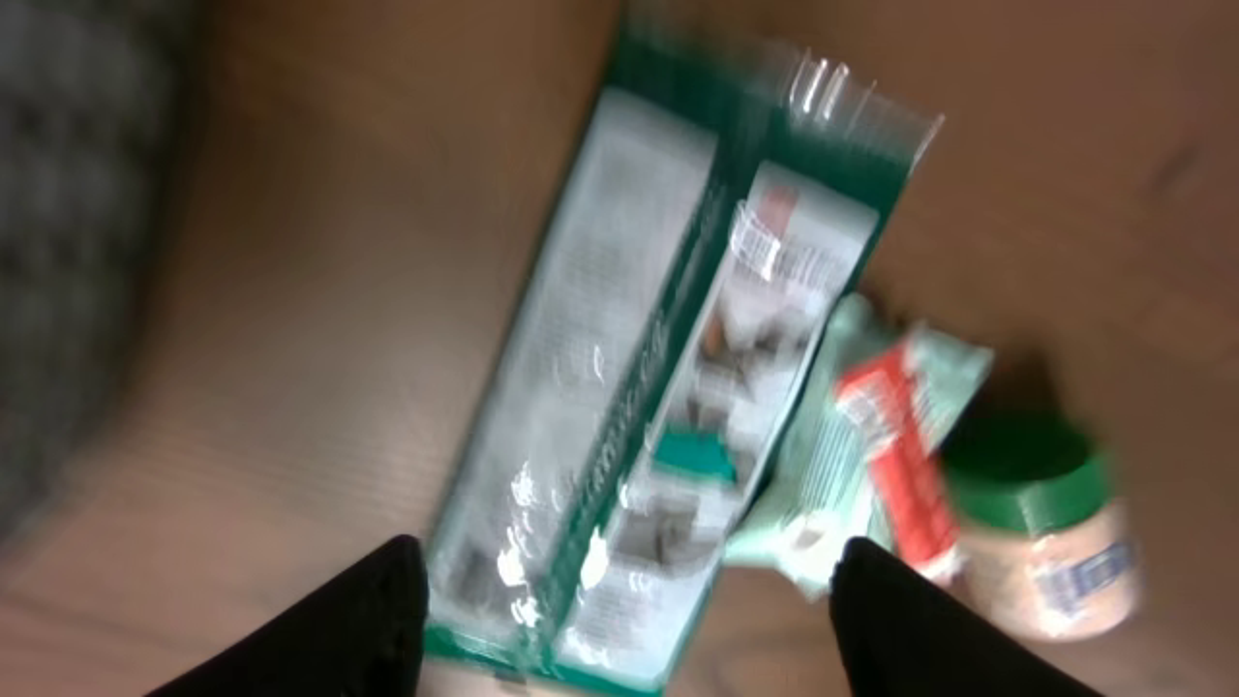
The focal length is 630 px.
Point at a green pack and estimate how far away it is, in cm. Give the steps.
Position in the image: (742, 167)
Endpoints: (517, 314), (786, 415)
Apparent size = sqrt((786 - 517)^2 + (415 - 314)^2) = 287 px
Actual size: about 12.9 cm
Depth = focal length * actual size / apparent size = 630 * 12.9 / 287 = 28.3 cm
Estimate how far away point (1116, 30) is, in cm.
27.7
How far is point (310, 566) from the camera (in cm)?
29.3
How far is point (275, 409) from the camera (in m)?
0.274
